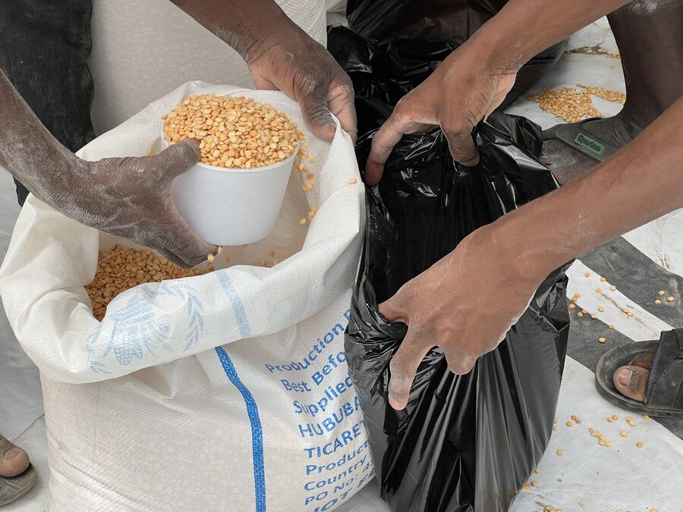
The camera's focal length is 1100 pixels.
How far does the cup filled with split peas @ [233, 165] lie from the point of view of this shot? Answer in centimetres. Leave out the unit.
111.4
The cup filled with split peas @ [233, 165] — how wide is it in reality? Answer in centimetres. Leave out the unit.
14.6
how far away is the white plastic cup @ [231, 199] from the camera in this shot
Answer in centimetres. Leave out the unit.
113.8
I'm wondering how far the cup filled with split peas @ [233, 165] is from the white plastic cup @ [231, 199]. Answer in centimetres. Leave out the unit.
4.1
